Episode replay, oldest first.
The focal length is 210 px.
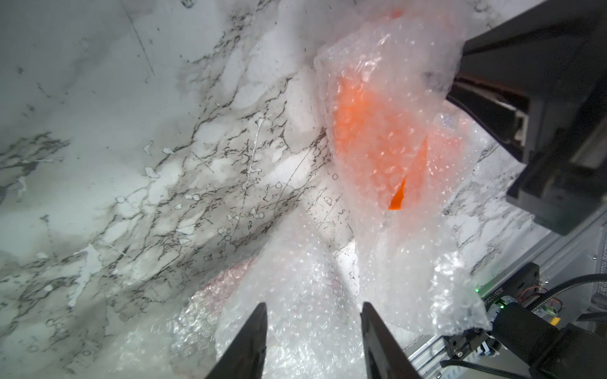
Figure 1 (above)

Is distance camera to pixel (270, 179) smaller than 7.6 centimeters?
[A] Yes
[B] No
B
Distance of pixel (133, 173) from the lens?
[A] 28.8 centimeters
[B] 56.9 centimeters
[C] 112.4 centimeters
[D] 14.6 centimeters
D
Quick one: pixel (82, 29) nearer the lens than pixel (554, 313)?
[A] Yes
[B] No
A
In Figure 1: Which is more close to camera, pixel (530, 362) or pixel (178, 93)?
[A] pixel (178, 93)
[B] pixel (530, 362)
A
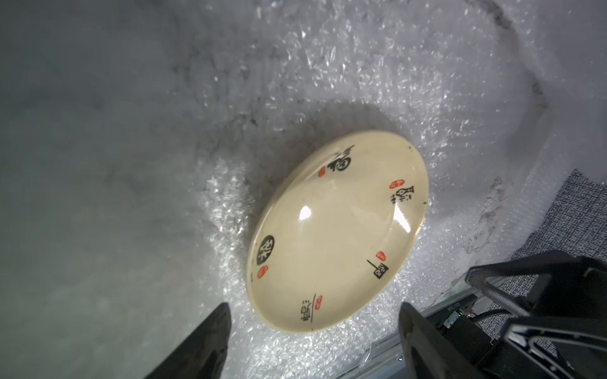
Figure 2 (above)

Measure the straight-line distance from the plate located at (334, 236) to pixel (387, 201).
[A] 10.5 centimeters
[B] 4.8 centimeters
B
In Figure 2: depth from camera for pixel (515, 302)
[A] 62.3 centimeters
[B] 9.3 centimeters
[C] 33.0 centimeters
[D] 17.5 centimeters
D
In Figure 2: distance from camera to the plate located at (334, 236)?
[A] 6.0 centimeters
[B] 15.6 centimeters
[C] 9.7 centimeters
B
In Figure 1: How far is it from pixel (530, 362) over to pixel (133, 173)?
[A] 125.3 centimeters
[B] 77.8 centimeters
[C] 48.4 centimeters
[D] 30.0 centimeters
C
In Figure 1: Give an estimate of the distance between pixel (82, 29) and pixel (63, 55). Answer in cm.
1.7 centimeters.
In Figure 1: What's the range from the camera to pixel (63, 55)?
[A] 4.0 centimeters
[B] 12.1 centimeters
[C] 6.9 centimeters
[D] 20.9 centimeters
B
